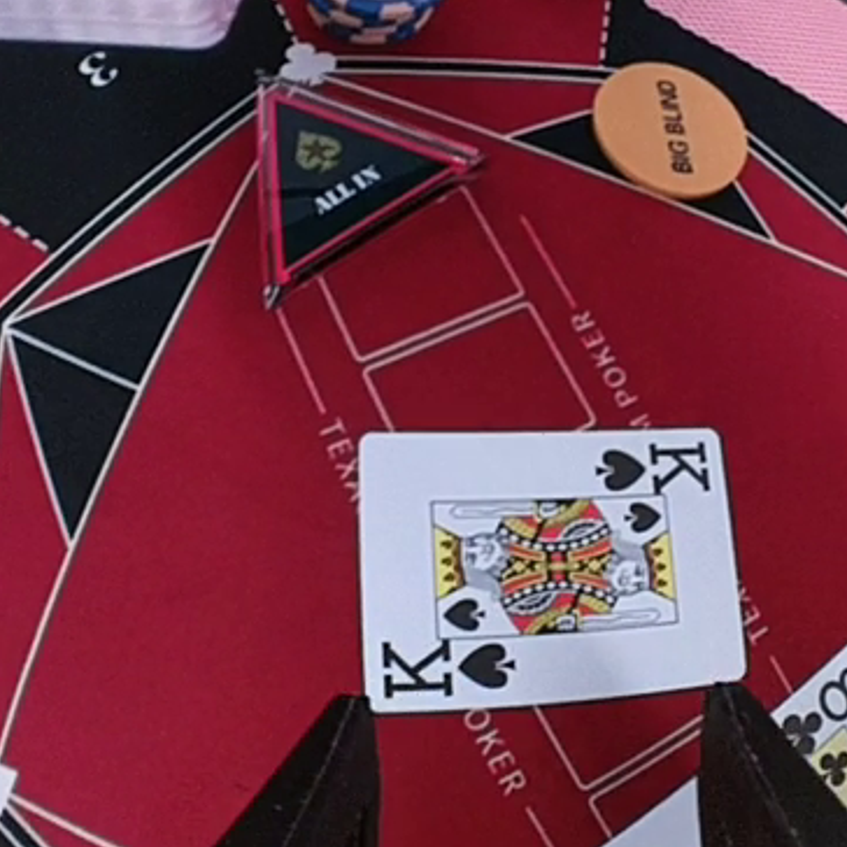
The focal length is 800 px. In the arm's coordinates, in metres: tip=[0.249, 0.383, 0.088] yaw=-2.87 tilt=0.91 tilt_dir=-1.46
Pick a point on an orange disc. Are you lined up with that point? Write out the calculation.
Orange disc: pixel (668, 129)
Spot straight below the gripper: (469, 707)
Offset right in the picture ≈ 0.056 m
Offset up in the picture ≈ 0.157 m
Picture right, in the arm's axes = (cos(yaw), sin(yaw)) = (cos(-2.87), sin(-2.87)) = (-0.963, -0.268)
Picture up, in the arm's axes = (-sin(yaw), cos(yaw)) = (0.268, -0.963)
Move = offset right * picture right + offset up * picture up = 0.056 * (-0.963, -0.268) + 0.157 * (0.268, -0.963) = (-0.012, -0.166) m
Target = tip + move = (0.249, 0.383) + (-0.012, -0.166) = (0.237, 0.217) m
Length of the move = sqrt((-0.012)^2 + (-0.166)^2) = 0.166 m
Lined up (within 0.02 m)? 0.166 >= 0.02, so no
